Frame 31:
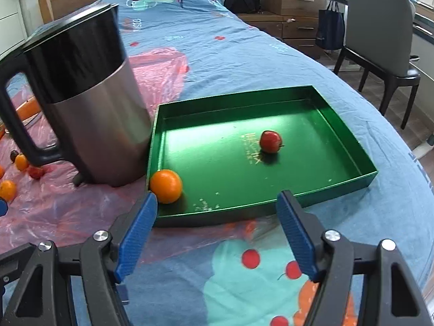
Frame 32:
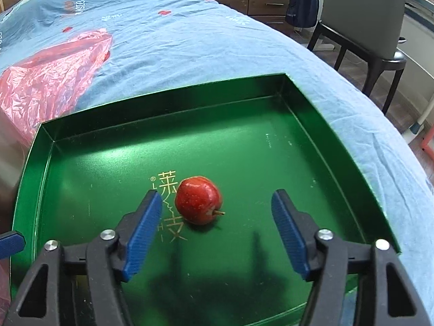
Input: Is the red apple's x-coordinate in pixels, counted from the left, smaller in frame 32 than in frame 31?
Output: Yes.
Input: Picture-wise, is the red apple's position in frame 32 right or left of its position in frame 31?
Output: Left.
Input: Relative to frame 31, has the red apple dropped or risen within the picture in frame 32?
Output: Dropped.
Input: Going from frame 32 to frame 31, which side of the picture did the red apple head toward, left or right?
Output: Right.
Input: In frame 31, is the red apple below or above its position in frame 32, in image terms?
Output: Above.
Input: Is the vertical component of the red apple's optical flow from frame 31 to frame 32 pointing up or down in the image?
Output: Down.
